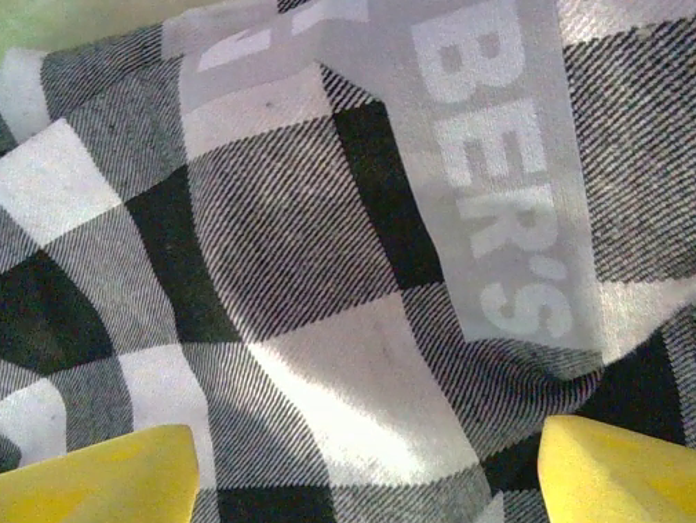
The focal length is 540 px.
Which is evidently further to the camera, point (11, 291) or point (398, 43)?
point (11, 291)

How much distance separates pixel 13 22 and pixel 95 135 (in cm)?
9.9

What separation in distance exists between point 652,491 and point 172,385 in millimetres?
116

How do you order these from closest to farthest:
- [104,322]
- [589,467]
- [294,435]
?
[589,467]
[294,435]
[104,322]

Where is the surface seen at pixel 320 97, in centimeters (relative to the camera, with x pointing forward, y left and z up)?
(9.8, 0.5, 3.0)

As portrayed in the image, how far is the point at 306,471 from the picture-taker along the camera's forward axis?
0.126m

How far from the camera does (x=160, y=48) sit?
0.441 ft

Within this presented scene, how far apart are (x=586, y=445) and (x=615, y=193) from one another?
0.043 m

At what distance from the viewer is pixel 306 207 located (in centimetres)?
10.5

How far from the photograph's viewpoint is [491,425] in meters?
0.117

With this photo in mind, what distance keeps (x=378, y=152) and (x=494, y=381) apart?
55 mm

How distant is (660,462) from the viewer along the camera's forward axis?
72 millimetres

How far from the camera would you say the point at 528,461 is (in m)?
0.120

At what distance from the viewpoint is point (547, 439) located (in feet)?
0.296

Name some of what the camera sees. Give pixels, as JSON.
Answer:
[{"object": "grey lettered band", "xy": [505, 178]}]

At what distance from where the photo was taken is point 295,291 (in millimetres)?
113

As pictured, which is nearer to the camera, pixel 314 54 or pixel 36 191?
pixel 314 54

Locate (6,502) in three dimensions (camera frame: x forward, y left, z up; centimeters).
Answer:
(6.9, 4.3, -3.0)
